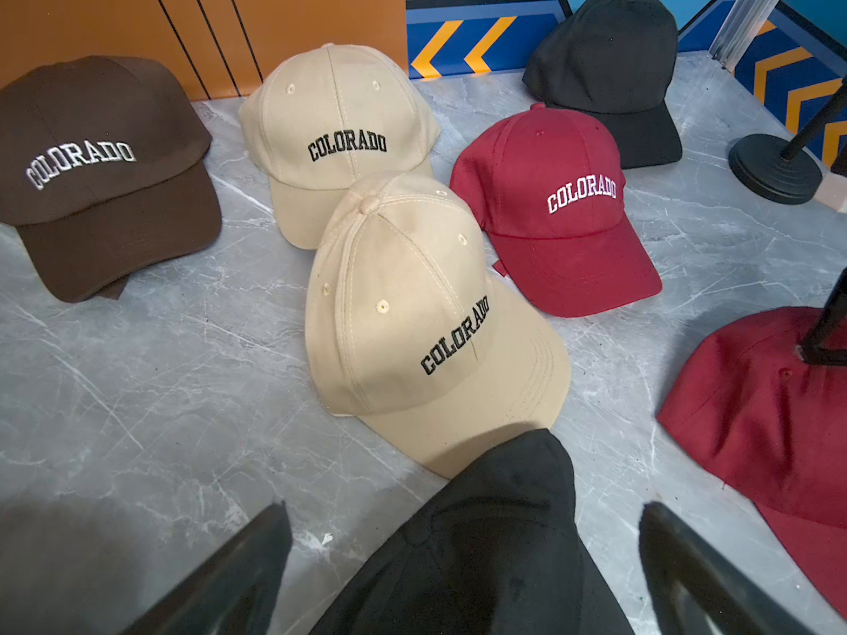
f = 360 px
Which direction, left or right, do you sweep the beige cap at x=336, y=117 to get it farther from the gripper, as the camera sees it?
left

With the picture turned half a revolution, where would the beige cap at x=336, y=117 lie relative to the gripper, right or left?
right

